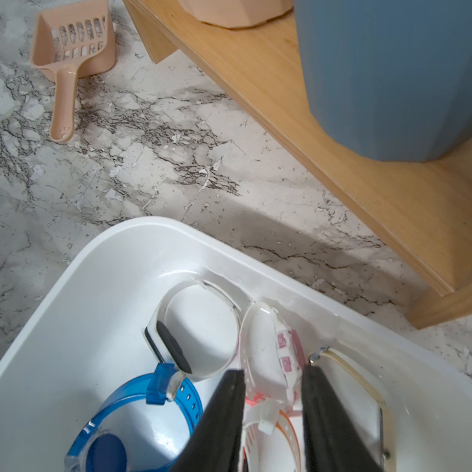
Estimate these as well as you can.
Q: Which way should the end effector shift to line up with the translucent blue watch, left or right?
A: Left
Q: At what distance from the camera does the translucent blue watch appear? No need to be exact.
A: Approx. 15 cm
